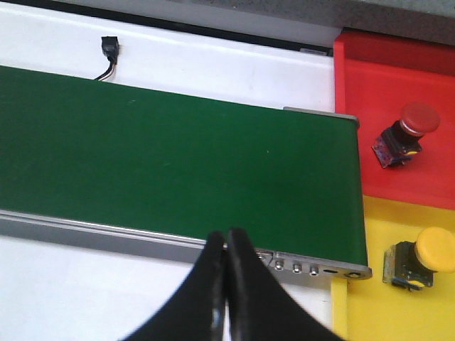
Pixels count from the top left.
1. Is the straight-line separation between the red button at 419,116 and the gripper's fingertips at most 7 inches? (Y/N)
N
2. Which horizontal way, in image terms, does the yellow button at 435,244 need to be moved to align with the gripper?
Left
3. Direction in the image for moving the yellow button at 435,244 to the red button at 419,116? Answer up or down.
Up
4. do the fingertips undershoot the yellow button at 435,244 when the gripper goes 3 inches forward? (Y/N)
Y
